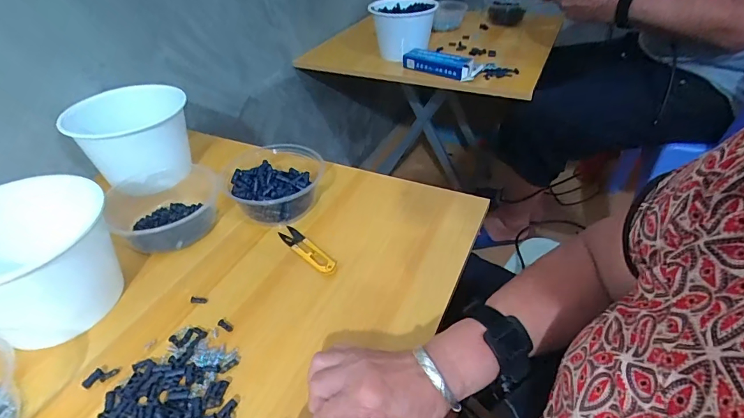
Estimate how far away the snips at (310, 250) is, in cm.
48.9
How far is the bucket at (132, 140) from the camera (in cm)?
58.0
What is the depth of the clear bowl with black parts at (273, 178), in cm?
54.8
